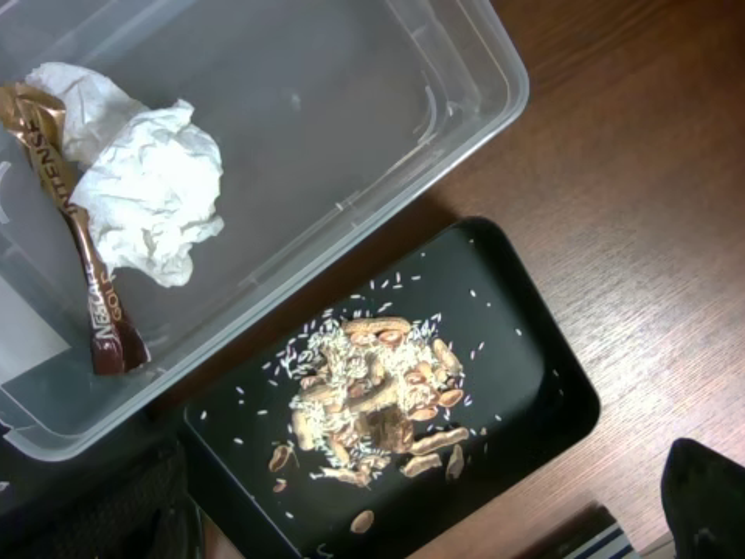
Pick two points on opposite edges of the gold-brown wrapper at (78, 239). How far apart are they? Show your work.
Actual size ≈ 17.2 cm
Edges: (15, 85), (132, 369)
Apparent size = √((132 − 15)² + (369 − 85)²) = 307 px
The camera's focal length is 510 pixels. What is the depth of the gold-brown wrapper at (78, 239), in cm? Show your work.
Distance = focal length × actual size / apparent size = 510 × 17.2 / 307 = 28.6 cm
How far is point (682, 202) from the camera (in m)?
0.398
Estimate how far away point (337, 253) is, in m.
0.261
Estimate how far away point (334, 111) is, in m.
0.343
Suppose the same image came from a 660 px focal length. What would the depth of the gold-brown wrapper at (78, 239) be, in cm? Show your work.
Distance = focal length × actual size / apparent size = 660 × 17.2 / 307 = 37.0 cm
